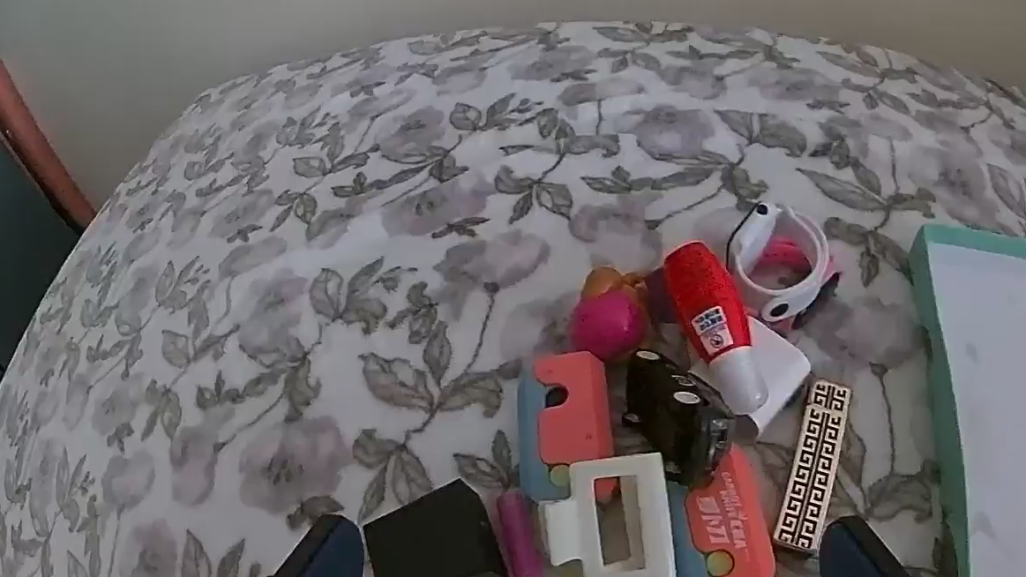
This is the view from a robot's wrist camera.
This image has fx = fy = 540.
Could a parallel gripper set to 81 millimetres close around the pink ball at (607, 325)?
yes
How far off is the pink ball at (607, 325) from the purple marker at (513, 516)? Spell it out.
ninety-four millimetres
